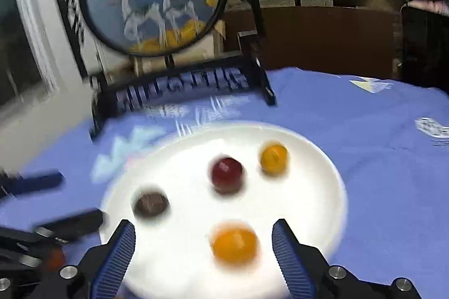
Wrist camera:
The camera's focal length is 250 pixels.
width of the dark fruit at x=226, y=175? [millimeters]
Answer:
Roughly 35 mm
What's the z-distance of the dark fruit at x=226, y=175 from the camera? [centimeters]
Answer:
Roughly 26.0 cm
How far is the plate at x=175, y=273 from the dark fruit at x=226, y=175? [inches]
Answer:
Roughly 4.4 in
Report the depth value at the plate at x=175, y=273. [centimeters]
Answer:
Roughly 20.6 cm
